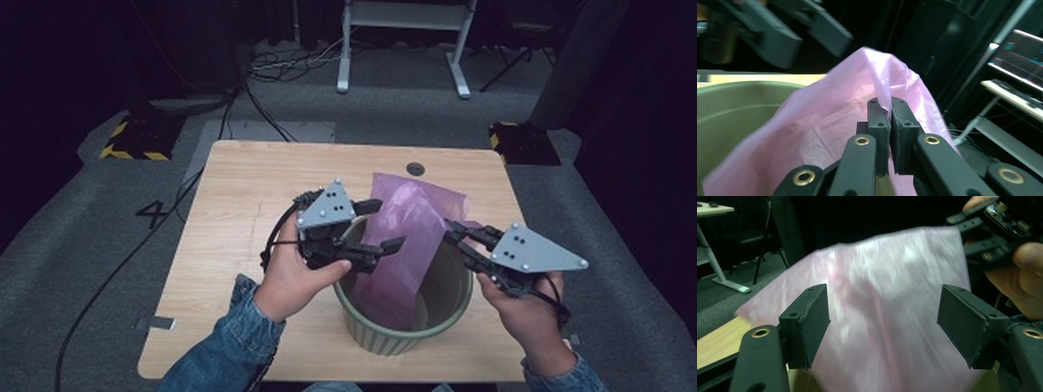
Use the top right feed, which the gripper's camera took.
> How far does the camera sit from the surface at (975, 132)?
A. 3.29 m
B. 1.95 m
B
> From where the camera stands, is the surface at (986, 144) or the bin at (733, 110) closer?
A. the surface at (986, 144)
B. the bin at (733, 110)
B
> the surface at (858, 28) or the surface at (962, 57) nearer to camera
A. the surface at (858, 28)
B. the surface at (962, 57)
A
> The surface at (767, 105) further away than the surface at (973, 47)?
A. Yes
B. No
B
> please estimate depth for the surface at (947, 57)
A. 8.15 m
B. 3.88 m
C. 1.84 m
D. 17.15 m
C
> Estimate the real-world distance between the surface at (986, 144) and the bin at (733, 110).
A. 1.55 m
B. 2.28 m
B
